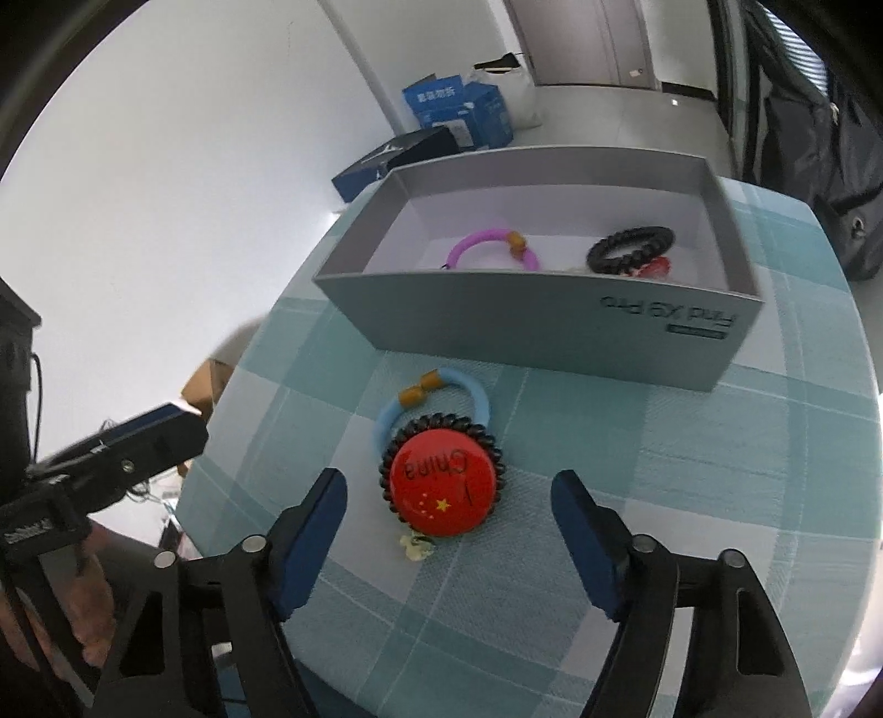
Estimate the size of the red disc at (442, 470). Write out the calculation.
Physical size ≈ 4.2 cm
Endpoints: (442, 428), (442, 536)
Size in the image = 536 - 428 = 108 px
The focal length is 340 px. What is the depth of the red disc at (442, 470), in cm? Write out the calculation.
Distance = focal length · physical size / size in the image = 340 · 4.2 / 108 = 13.2 cm
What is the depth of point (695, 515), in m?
0.10
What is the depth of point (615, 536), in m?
0.07
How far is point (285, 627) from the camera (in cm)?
13.1
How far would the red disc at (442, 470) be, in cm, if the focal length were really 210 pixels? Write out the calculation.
Distance = focal length · physical size / size in the image = 210 · 4.2 / 108 = 8.2 cm
